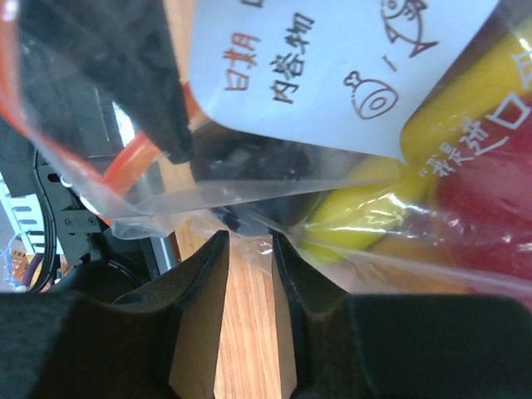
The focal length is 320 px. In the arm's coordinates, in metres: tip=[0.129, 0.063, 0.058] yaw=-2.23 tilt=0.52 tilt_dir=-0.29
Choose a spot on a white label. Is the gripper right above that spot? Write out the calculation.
White label: pixel (317, 71)
Spot straight below the gripper: (255, 228)
Offset right in the picture ≈ 0.028 m
Offset up in the picture ≈ 0.073 m
Picture right, in the arm's axes = (cos(yaw), sin(yaw)) = (cos(-2.23), sin(-2.23)) = (-0.612, -0.790)
Picture up, in the arm's axes = (-sin(yaw), cos(yaw)) = (0.790, -0.612)
Move = offset right × picture right + offset up × picture up = 0.028 × (-0.612, -0.790) + 0.073 × (0.790, -0.612) = (0.041, -0.067) m
Goal = tip + move = (0.129, 0.063) + (0.041, -0.067) = (0.170, -0.004) m
Distance to move = √(0.041² + (-0.067)²) = 0.079 m
Lined up (within 0.02 m)? 0.079 ≥ 0.02, so no
